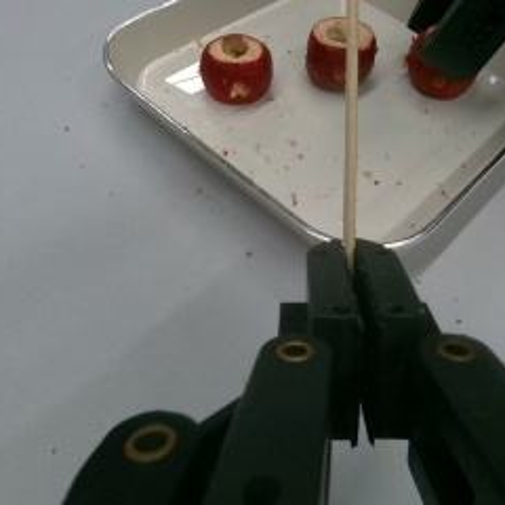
Q1. Can the hand, opened 4 cm, get around the fruit? (Y/N)
A1. Y.

Q2. What depth would a depth sensor at the camera report for the fruit, in centimetres?
A2. 17.5

